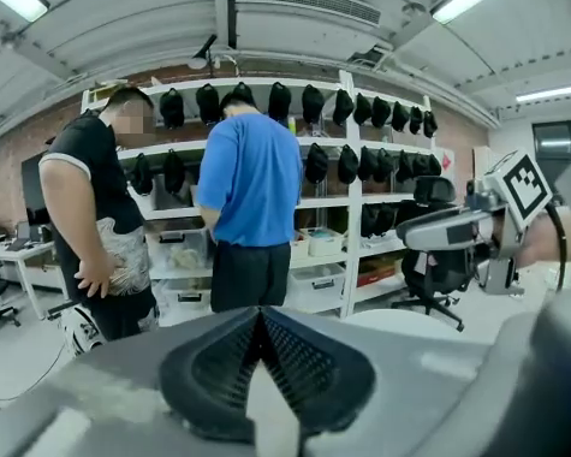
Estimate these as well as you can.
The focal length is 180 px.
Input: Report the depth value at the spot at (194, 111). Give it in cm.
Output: That's 121.9 centimetres.
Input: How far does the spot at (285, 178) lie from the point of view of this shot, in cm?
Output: About 70.6 centimetres.
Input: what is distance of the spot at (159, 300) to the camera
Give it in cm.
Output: The spot at (159, 300) sits about 110.3 centimetres away.
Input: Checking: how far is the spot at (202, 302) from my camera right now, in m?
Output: Around 1.128 metres.
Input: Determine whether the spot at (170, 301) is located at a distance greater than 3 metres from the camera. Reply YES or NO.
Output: NO
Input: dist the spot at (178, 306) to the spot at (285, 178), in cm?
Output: Around 112.8 centimetres, point to point.
